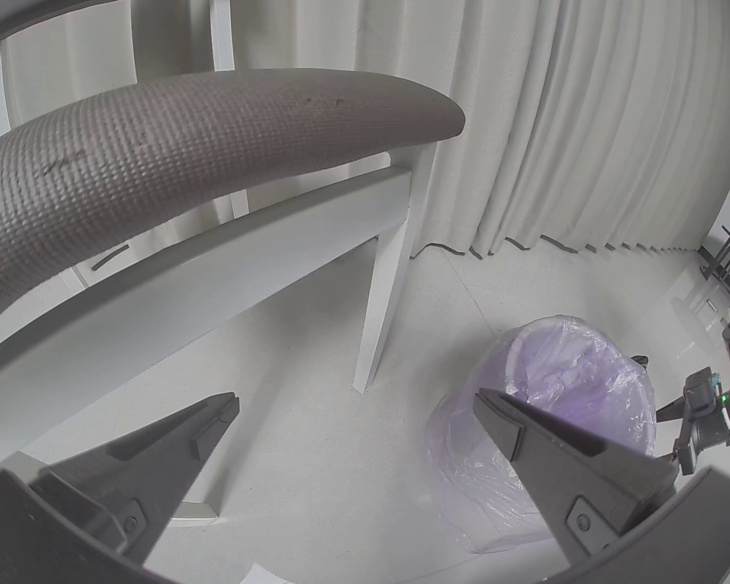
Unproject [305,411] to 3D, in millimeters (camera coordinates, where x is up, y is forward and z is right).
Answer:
(-206, 412, -99)

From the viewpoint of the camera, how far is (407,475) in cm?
35.9

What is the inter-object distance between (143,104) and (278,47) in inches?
21.23

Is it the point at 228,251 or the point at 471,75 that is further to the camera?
the point at 471,75

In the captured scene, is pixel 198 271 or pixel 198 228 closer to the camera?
pixel 198 271

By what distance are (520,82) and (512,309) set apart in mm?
556

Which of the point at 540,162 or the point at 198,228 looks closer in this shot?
the point at 198,228

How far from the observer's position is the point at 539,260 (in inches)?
32.58

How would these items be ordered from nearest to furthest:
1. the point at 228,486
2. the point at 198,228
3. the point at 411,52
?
the point at 228,486
the point at 411,52
the point at 198,228

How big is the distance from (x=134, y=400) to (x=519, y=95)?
1.011m

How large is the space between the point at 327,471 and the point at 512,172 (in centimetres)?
73.3

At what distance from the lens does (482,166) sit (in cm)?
56.1

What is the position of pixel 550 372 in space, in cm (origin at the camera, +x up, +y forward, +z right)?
(-11.8, 31.4, 26.3)

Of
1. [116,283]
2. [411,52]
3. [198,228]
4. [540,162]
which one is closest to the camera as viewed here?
[116,283]

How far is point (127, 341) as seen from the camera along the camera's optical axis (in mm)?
72

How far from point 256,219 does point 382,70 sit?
52.9 centimetres

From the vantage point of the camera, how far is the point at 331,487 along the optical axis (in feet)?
1.100

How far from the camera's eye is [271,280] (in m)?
0.119

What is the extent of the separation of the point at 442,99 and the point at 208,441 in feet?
0.644

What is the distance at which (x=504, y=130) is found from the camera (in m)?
0.486

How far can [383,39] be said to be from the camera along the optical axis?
360mm

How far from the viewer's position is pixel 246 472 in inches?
12.92

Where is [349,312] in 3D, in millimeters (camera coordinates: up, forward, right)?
(-46, 581, -34)
